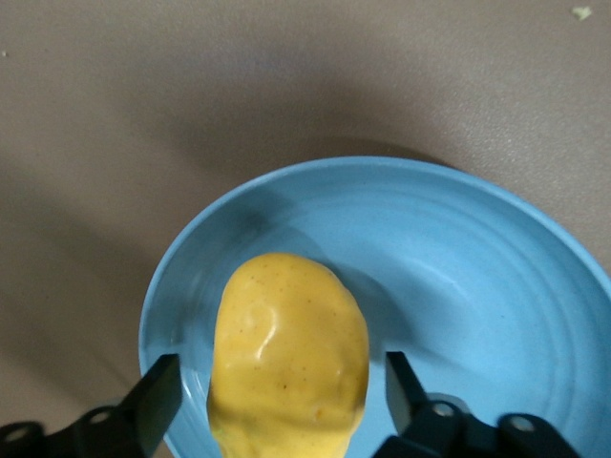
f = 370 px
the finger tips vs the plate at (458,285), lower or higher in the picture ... lower
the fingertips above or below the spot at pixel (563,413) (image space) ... above
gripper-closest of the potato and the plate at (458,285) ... potato
